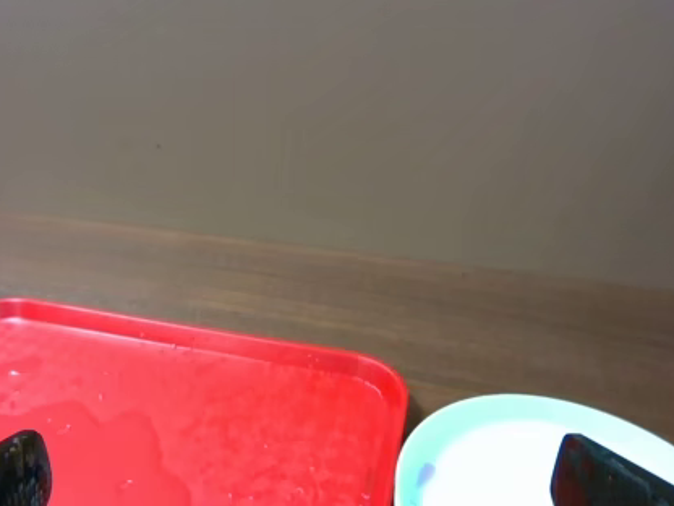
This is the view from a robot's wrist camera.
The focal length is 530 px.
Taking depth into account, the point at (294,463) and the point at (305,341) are 14.1 cm apart.
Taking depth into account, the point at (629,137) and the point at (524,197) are 11.1 cm apart.
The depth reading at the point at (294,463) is 32.7 cm.
